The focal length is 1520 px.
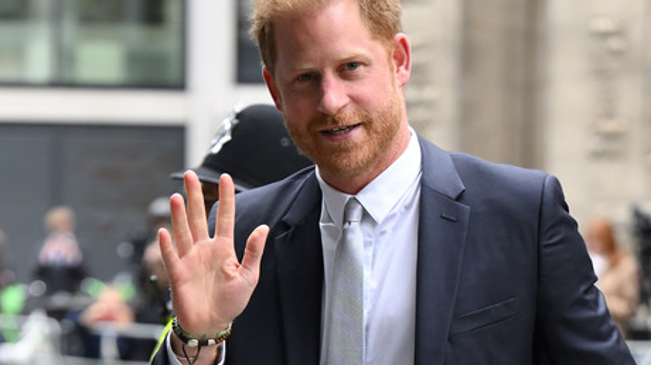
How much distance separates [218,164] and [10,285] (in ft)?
67.6

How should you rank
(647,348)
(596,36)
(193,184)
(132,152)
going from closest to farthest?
(193,184)
(647,348)
(596,36)
(132,152)

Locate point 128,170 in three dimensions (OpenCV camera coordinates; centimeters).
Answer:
(-369, -22, 2869)

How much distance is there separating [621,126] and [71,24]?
1518 cm

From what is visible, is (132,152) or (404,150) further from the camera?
(132,152)

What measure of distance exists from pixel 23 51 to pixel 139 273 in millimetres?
14674

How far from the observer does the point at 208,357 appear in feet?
8.89

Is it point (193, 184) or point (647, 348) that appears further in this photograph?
point (647, 348)

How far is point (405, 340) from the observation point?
9.01ft

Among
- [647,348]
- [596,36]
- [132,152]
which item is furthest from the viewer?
[132,152]

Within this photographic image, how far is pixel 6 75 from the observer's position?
29726mm

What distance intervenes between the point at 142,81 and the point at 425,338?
89.5 ft

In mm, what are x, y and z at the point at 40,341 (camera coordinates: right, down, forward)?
(-2422, 1355, 13061)

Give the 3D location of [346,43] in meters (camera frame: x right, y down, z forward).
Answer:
(0.04, -0.25, 2.70)

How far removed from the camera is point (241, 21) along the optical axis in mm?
28423

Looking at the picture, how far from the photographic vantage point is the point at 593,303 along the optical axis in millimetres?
2769

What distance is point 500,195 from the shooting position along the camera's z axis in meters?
2.82

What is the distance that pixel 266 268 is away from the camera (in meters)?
2.88

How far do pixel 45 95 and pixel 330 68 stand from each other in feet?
89.5

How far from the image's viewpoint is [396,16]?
279cm

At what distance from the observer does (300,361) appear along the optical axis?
279 centimetres

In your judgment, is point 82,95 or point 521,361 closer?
point 521,361

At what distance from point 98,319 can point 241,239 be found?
11463 mm
